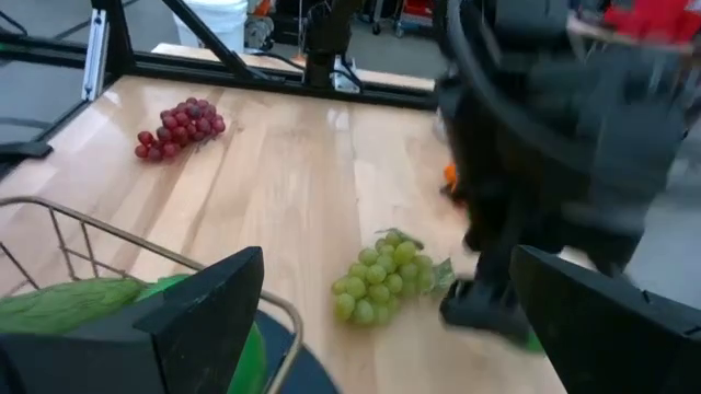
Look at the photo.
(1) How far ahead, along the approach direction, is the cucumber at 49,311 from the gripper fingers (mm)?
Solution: 61
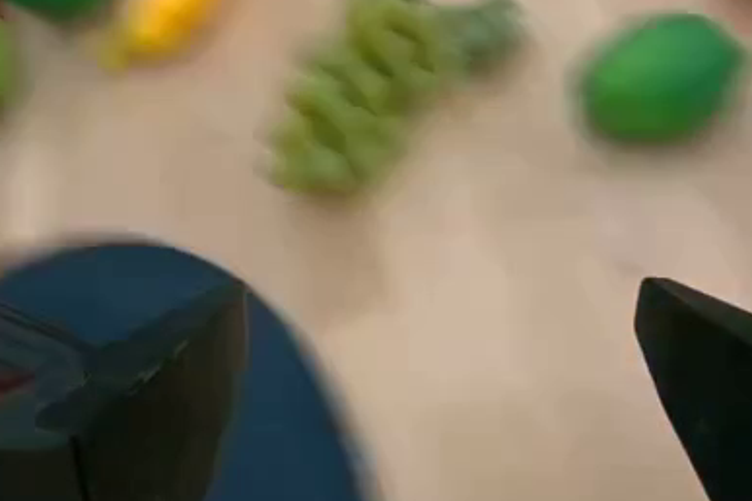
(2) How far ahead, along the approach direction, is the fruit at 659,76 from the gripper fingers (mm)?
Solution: 159
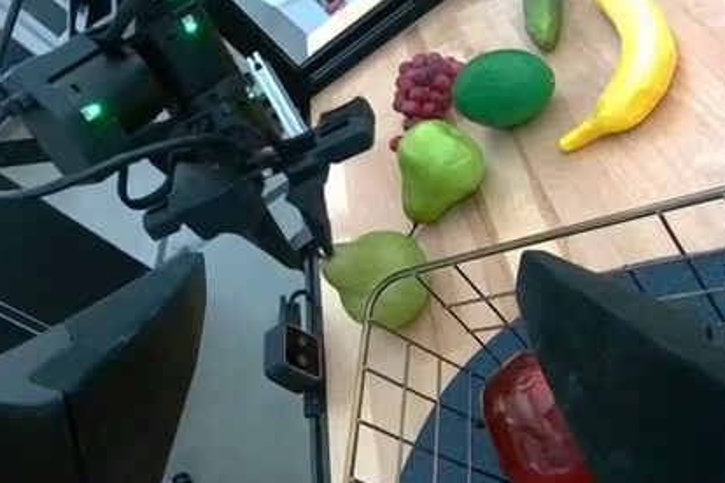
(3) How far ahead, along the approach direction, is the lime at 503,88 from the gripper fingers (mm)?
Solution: 375
